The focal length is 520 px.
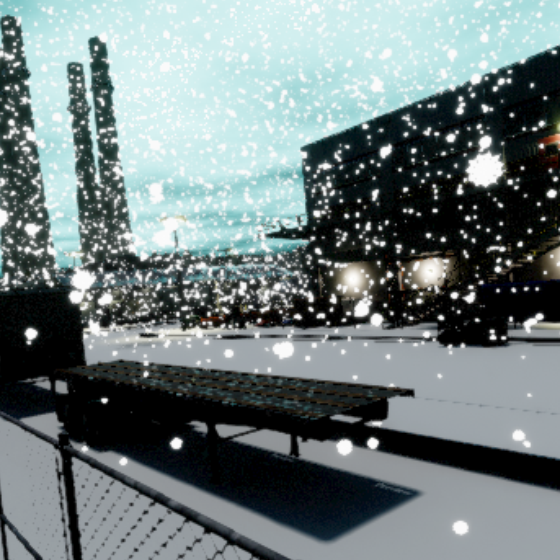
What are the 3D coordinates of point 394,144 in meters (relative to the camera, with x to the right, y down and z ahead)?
(8.10, -9.62, 40.08)

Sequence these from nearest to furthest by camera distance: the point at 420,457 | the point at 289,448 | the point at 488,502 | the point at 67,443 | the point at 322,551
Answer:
the point at 67,443, the point at 322,551, the point at 488,502, the point at 420,457, the point at 289,448

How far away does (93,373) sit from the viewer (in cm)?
1278

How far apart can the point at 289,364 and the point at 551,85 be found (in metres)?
23.5

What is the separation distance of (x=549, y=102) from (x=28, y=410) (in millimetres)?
32068

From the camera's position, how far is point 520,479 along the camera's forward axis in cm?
828

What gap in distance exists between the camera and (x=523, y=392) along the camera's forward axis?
43.9ft

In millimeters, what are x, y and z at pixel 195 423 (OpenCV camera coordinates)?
(-2263, 3816, 13271)

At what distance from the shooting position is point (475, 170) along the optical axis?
2.69 m

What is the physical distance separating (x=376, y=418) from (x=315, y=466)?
2.18 m

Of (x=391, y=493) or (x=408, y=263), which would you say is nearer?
(x=391, y=493)

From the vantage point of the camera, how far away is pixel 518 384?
14.4 meters

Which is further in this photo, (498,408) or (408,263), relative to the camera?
(408,263)

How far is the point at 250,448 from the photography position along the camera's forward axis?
1079 centimetres

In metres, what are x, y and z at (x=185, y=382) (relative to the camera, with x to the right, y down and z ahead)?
(-1.90, 2.07, 10.07)

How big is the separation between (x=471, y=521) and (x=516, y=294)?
2079 cm

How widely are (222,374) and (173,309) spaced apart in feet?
186

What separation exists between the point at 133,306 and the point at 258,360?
5129 centimetres

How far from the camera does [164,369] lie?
12.4 m

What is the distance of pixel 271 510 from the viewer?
24.8ft

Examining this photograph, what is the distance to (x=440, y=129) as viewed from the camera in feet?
123

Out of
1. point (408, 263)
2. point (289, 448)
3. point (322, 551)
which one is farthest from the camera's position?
point (408, 263)

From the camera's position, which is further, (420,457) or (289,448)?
(289,448)
